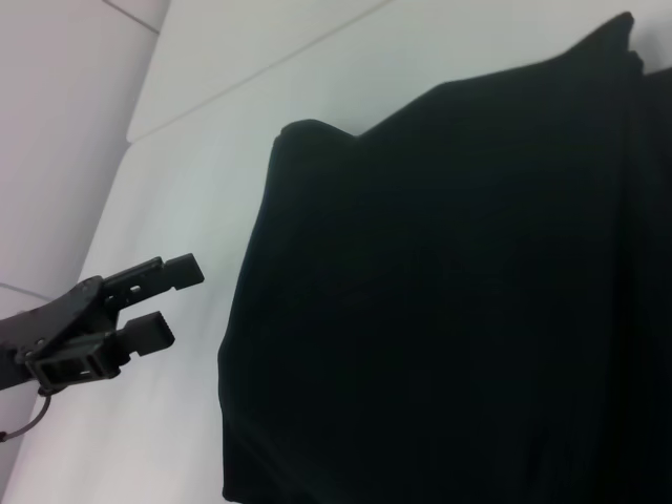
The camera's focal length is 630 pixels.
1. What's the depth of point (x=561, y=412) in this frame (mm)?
229 millimeters from the camera.
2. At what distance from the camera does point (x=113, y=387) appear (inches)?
Roughly 22.5 inches.
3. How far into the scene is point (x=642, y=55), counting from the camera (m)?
Somewhere near 0.277 meters.
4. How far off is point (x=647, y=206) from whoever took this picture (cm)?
23.5 centimeters from the camera.
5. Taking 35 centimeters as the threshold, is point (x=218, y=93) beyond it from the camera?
Yes
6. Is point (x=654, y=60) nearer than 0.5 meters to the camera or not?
Yes
